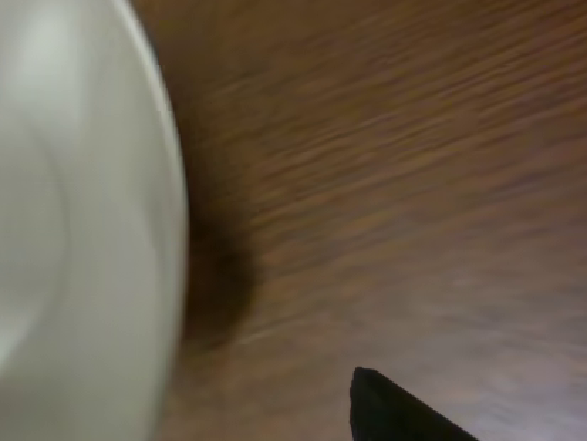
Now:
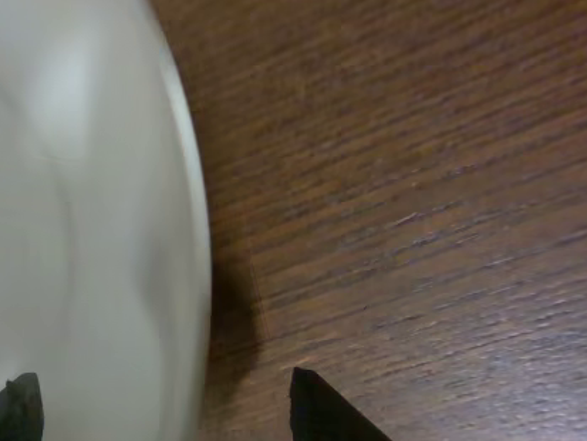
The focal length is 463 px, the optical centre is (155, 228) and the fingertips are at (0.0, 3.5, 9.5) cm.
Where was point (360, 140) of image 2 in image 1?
[314, 150]
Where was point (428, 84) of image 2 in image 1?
[367, 109]
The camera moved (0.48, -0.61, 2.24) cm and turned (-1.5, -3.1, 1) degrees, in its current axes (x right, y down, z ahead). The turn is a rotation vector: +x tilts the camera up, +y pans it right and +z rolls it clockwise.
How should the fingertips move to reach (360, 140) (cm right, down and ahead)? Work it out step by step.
Same point in image 1: (314, 150)
Lens distortion: small
Corrected for the turn = (314, 150) rotated by (1.5, 3.1, -1) degrees = (342, 133)
Parallax in x = 342 - 360 = -18 px
Pixels from centre = 342 - 155 = 187 px
Depth = (focal length * move right - pixels from centre * move ahead) / parallax = (463 * 0.48 - 187 * 2.24) / (-18) = (222.24 - 418.88) / (-18) = -196.64 / (-18) = 10.9 cm
Right of the camera = (x - centre x) * depth / focal length = (360 - 155) * 10.9 / 463 = 4.8 cm
Down from the camera = (y - centre y) * depth / focal length = (140 - 228) * 10.9 / 463 = -2.1 cm
Offset = (right, down, depth) - fingertips = (4.8, -2.1, 10.9) - (0.0, 3.5, 9.5) = (4.8, -5.6, 1.4) cm
Would the fingertips close on that exact spot? no
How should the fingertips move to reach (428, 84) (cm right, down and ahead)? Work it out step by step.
Same point in image 1: (367, 109)
Lens distortion: small
Corrected for the turn = (367, 109) rotated by (1.5, 3.1, -1) degrees = (397, 89)
Parallax in x = 397 - 428 = -31 px
Pixels from centre = 397 - 155 = 242 px
Depth = (focal length * move right - pixels from centre * move ahead) / parallax = (463 * 0.48 - 242 * 2.24) / (-31) = (222.24 - 542.08) / (-31) = -319.84 / (-31) = 10.3 cm
Right of the camera = (x - centre x) * depth / focal length = (428 - 155) * 10.3 / 463 = 6.1 cm
Down from the camera = (y - centre y) * depth / focal length = (84 - 228) * 10.3 / 463 = -3.2 cm
Offset = (right, down, depth) - fingertips = (6.1, -3.2, 10.3) - (0.0, 3.5, 9.5) = (6.1, -6.7, 0.8) cm
Would the fingertips close on that exact spot? no
